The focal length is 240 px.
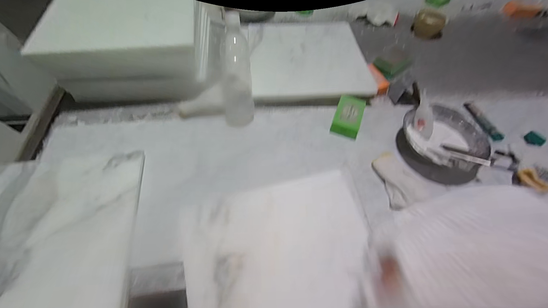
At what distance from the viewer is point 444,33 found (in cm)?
81.5

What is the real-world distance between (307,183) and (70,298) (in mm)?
403

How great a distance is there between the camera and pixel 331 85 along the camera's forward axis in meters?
0.60

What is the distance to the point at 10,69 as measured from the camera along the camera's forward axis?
46.02 inches

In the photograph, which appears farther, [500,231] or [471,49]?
[471,49]

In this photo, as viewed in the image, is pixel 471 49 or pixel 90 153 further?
pixel 471 49

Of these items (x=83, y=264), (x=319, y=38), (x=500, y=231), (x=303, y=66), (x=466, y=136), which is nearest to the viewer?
(x=83, y=264)

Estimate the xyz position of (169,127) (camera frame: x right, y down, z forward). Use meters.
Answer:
(-0.231, -0.059, 0.535)

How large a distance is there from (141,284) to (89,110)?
0.42 metres

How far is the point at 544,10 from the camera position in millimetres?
888

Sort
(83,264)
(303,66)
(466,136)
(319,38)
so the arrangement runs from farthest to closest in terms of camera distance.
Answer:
(319,38) > (303,66) > (466,136) > (83,264)

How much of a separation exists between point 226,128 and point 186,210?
0.20 meters

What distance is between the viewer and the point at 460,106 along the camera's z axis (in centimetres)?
60.4

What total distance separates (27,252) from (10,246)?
1.05 inches

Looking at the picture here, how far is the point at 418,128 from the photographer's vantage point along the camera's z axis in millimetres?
522

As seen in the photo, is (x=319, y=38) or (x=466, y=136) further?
(x=319, y=38)

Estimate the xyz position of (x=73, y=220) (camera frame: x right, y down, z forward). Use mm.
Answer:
(-322, 106, 391)

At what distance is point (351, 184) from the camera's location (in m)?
0.48

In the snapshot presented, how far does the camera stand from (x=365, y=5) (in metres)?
0.82

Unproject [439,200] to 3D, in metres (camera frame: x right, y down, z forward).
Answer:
(0.317, 0.090, 0.466)

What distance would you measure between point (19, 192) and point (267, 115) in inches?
18.55

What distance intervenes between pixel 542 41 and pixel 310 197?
1054mm

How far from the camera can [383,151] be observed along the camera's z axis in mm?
519
